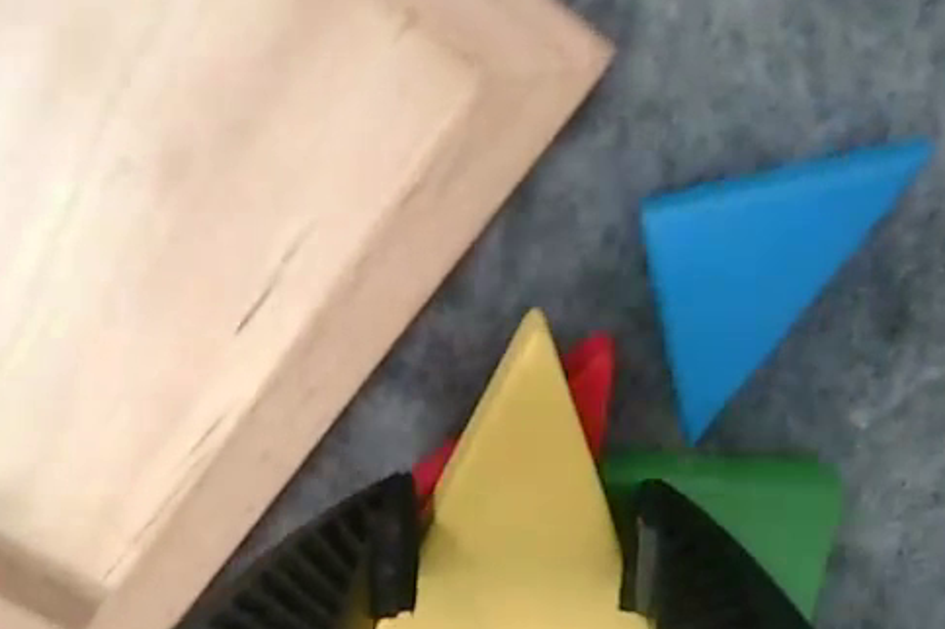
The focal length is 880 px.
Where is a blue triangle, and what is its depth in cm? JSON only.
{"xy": [744, 251], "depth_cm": 11.1}
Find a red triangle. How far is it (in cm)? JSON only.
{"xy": [588, 364], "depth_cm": 11.9}
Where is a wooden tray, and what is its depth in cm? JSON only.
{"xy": [176, 149], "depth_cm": 11.2}
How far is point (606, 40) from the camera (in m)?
0.108
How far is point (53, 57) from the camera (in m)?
0.107
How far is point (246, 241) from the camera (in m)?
0.117
